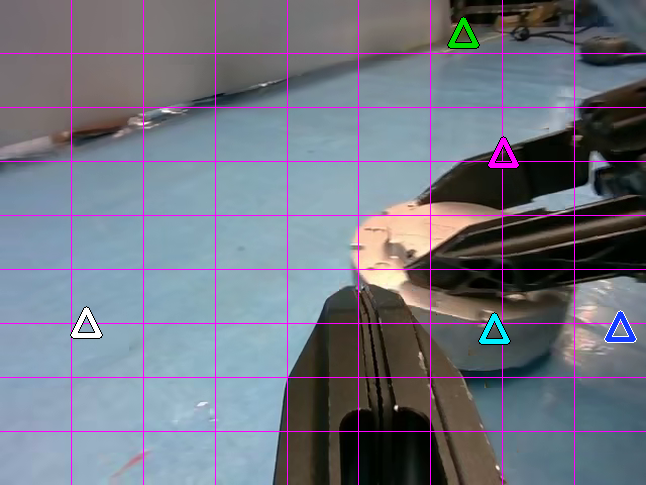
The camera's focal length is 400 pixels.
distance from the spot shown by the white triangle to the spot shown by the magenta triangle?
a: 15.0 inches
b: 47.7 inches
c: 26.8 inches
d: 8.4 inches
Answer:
d: 8.4 inches
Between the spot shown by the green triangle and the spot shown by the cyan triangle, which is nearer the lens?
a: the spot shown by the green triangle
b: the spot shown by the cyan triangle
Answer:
b: the spot shown by the cyan triangle
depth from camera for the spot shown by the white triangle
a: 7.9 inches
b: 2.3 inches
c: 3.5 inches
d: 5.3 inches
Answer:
a: 7.9 inches
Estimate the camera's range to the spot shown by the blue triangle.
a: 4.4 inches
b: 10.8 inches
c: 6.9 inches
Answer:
c: 6.9 inches
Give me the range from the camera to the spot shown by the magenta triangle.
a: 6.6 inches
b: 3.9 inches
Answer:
a: 6.6 inches
